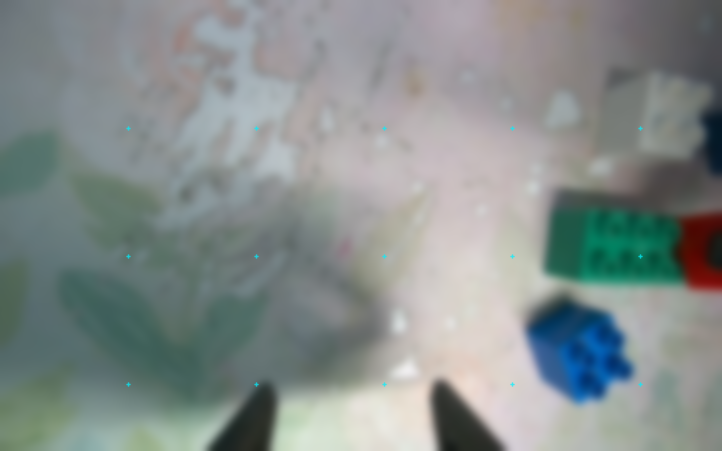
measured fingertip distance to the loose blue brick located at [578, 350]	10 cm
